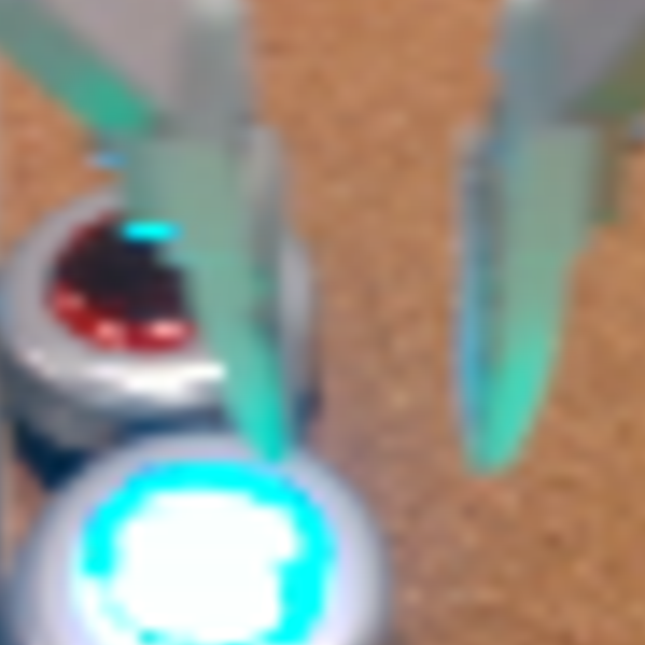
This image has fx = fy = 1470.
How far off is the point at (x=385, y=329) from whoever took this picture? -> approx. 346 millimetres
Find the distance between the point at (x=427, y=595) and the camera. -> approx. 299 millimetres
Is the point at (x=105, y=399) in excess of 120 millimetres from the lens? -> yes
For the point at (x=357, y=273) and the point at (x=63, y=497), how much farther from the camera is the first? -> approx. 89 millimetres
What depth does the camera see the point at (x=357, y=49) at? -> approx. 418 millimetres
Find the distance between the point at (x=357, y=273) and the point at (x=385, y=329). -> approx. 19 millimetres
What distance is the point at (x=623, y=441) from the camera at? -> approx. 328 millimetres
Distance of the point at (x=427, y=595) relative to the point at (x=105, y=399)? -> approx. 76 millimetres
